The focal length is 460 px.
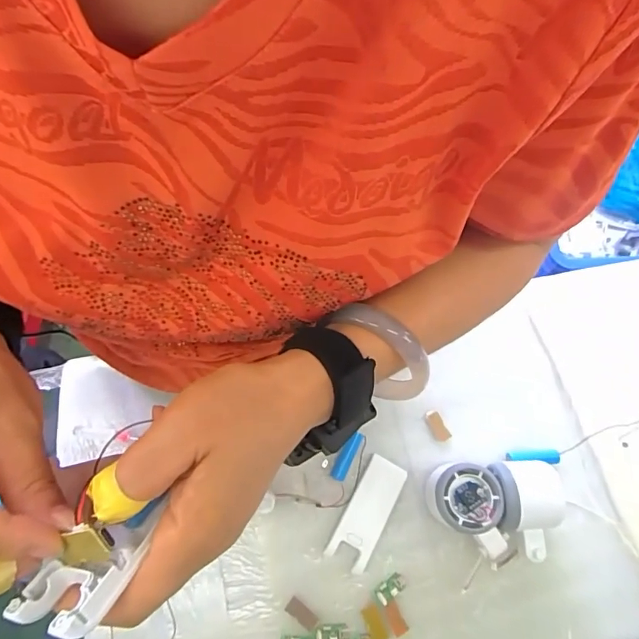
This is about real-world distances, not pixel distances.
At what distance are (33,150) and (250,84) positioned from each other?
0.300 feet

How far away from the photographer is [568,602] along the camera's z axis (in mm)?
419

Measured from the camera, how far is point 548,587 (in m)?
0.42

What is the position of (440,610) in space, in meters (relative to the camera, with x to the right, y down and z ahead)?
(0.108, 0.261, 0.411)

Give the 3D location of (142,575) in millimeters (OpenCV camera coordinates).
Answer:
(-70, 101, 181)

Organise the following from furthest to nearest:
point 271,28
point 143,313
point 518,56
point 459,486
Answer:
point 459,486, point 143,313, point 518,56, point 271,28

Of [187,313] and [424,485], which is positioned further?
[424,485]

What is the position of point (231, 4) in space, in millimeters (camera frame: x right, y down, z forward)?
(-24, -86, 125)

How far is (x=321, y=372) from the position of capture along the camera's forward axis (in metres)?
0.23

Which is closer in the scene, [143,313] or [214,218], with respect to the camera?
[214,218]

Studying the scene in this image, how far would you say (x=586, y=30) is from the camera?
0.468 feet

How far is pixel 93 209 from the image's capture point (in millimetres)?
193

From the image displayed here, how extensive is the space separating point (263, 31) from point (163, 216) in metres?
0.09

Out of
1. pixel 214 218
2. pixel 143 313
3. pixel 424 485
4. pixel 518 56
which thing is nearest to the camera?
pixel 518 56

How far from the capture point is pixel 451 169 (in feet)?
0.64

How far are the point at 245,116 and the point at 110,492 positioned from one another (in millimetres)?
150

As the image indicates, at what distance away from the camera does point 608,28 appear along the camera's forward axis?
140mm

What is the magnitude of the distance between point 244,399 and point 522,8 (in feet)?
0.57

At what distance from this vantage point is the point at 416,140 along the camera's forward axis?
173 millimetres

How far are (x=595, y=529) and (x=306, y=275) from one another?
420 millimetres

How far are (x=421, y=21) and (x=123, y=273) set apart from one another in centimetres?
16.6

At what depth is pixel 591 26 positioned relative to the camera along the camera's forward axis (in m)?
0.14

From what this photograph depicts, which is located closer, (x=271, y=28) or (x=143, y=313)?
(x=271, y=28)
